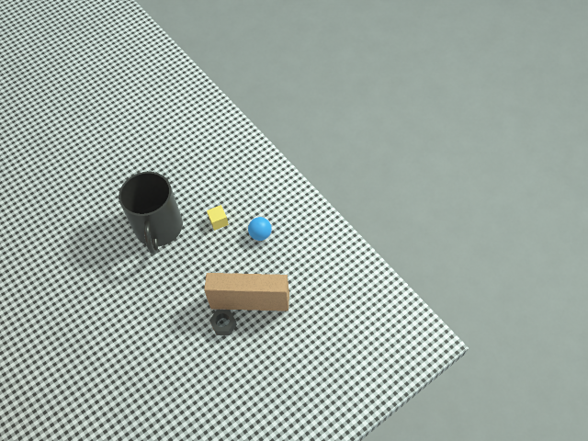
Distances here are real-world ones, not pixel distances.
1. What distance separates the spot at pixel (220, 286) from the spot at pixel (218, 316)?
7 centimeters.
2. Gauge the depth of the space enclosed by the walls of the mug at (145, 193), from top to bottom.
10 centimeters.
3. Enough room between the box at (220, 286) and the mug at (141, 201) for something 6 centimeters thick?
Yes.
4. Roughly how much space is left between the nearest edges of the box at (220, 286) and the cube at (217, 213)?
12 centimeters.
